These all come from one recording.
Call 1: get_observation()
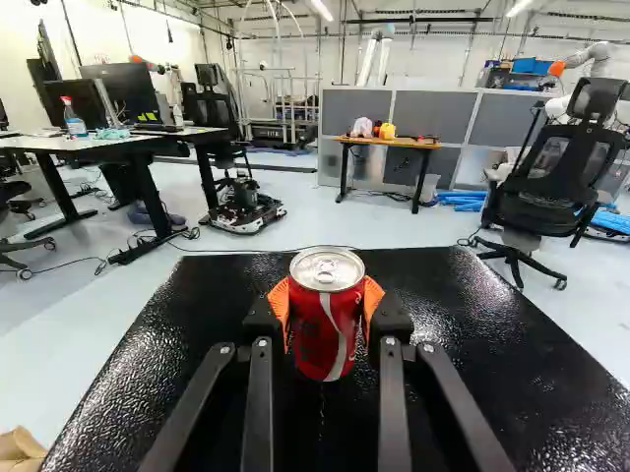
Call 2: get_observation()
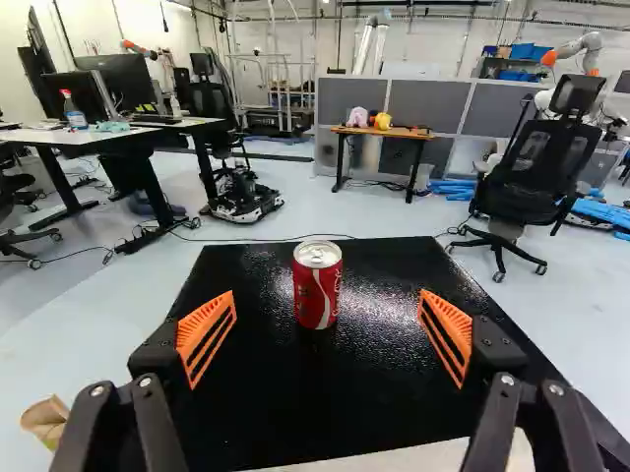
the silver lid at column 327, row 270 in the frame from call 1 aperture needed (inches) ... 2
